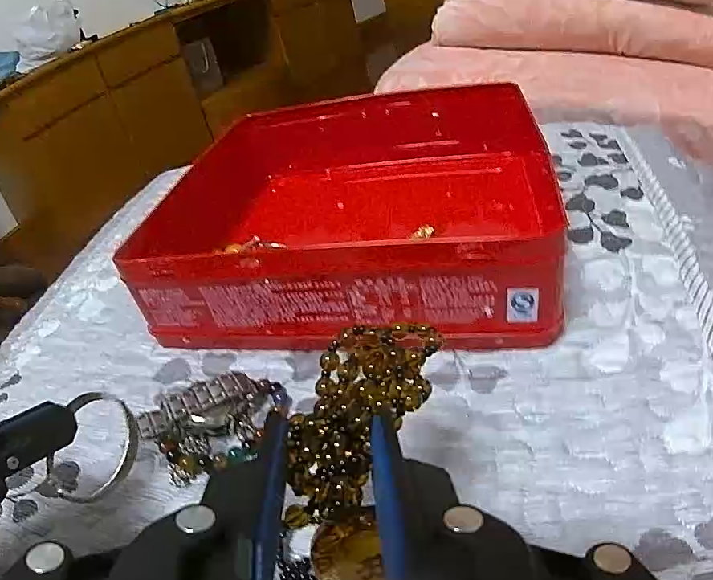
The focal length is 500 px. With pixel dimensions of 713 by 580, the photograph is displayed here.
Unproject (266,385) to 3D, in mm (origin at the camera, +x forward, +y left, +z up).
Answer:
(245, 45, -49)

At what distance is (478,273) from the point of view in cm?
21.4

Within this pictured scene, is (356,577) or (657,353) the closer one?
(356,577)

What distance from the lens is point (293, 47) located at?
2235 mm

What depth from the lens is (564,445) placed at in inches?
7.53

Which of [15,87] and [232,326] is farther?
[15,87]

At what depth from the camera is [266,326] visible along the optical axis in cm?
26.1

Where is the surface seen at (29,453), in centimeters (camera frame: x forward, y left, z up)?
(15.1, 12.4, -6.2)

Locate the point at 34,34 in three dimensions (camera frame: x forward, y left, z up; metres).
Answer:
(1.264, 1.089, 0.896)

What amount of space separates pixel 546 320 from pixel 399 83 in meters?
0.71

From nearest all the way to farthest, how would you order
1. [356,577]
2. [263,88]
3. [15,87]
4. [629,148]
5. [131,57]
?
[356,577] < [629,148] < [15,87] < [131,57] < [263,88]

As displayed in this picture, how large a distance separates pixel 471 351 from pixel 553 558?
17.9 cm

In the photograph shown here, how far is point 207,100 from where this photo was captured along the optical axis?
1.87 metres

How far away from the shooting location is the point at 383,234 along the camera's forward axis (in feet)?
1.13

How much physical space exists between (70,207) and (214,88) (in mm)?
827

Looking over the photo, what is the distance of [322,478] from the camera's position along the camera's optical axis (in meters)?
0.12

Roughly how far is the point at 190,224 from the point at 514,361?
0.780ft

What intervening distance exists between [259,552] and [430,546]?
0.03 m

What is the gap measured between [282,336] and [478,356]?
0.10 m

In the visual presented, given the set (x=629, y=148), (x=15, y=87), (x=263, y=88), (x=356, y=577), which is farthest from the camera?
(x=263, y=88)

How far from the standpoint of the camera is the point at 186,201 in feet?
1.10

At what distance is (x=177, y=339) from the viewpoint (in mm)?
286

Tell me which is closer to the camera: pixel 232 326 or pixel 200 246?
pixel 232 326
